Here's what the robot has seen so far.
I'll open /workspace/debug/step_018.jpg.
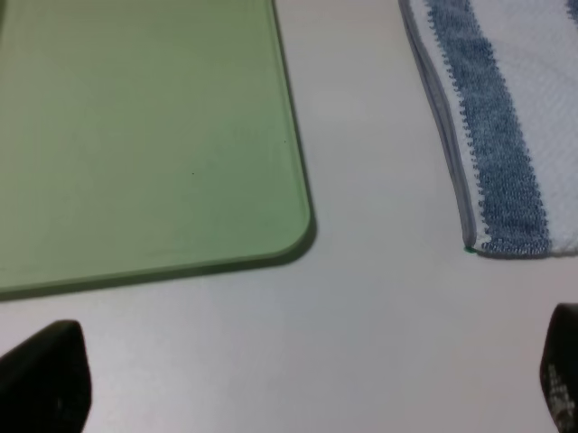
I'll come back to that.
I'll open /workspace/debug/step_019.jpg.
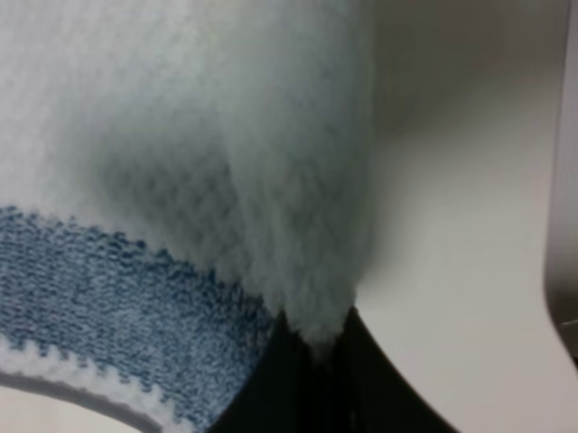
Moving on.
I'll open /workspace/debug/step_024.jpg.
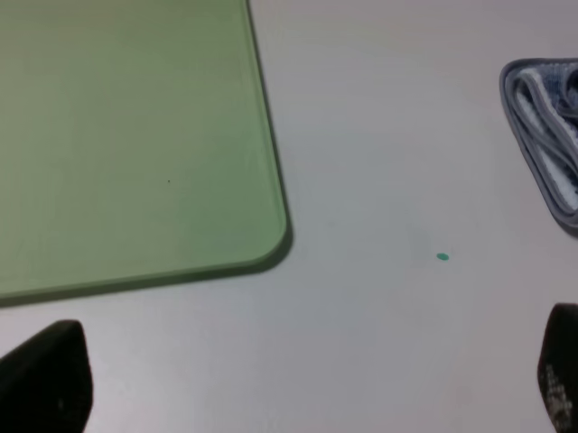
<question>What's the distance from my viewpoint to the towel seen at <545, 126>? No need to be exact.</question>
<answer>About 43 cm.</answer>
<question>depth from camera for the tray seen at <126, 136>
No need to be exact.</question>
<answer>About 45 cm.</answer>
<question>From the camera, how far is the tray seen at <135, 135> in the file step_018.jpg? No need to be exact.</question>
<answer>About 45 cm.</answer>
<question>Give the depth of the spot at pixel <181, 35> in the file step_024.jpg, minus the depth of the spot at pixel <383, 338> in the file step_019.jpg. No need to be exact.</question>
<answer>31 cm.</answer>
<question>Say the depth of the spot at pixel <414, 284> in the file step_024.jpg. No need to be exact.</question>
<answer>About 39 cm.</answer>
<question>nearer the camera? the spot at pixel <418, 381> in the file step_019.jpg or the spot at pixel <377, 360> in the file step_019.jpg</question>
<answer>The spot at pixel <377, 360> in the file step_019.jpg.</answer>
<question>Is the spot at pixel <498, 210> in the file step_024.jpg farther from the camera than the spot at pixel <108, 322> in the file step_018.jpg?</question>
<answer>Yes.</answer>
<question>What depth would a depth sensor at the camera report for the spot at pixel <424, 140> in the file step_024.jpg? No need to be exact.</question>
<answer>About 46 cm.</answer>
